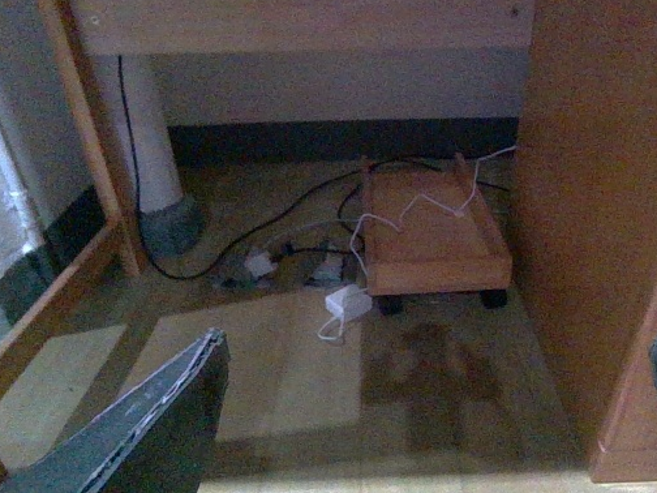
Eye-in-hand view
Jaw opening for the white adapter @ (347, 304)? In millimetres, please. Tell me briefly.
The span of the white adapter @ (347, 304) from edge to edge is 74 mm.
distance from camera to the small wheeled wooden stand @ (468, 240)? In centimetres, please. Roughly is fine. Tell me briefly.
In this image, the depth of the small wheeled wooden stand @ (468, 240) is roughly 106 cm.
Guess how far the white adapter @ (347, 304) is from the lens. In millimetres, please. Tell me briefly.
Measured from the camera, the white adapter @ (347, 304) is 939 mm away.
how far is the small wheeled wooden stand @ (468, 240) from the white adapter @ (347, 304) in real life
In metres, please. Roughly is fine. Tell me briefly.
The distance from the white adapter @ (347, 304) to the small wheeled wooden stand @ (468, 240) is 0.29 m.
